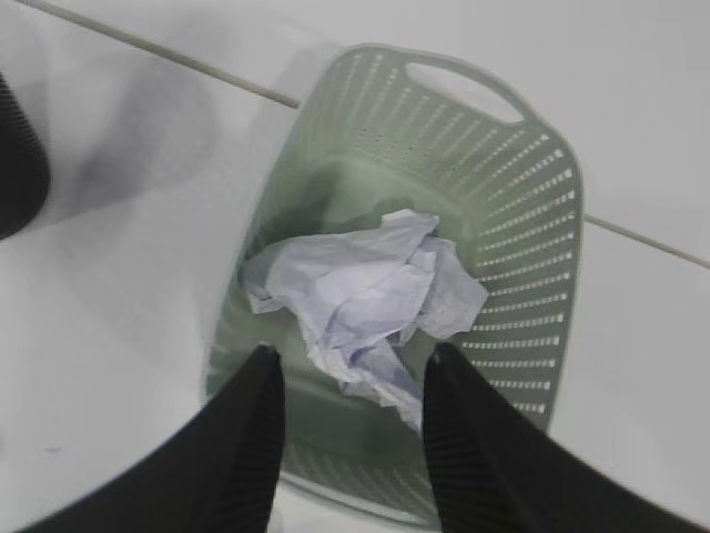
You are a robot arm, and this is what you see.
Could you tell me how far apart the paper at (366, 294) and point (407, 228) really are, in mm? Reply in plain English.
Taking depth into account, the paper at (366, 294) and point (407, 228) are 54 millimetres apart.
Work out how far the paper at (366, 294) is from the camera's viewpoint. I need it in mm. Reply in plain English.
From the viewpoint of this photo, the paper at (366, 294) is 269 millimetres away.
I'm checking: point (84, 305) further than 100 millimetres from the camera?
Yes
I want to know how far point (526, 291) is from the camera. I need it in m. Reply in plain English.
The camera is separated from point (526, 291) by 0.30 metres.
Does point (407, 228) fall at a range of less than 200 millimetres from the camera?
No
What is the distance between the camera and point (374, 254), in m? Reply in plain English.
The estimated depth of point (374, 254) from the camera is 0.28 metres.
